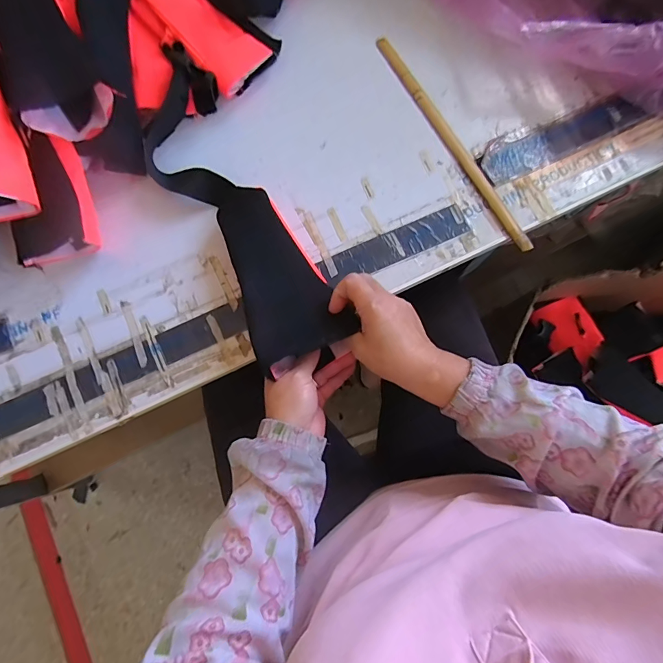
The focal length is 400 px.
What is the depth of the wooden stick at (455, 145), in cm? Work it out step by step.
Edge pixels: (378, 38), (528, 251)
Physical size ~ 32.9 cm
Size in the image = sqrt((528 - 378)**2 + (251 - 38)**2) = 261 px
Distance = focal length * physical size / size in the image = 400 * 32.9 / 261 = 50.4 cm
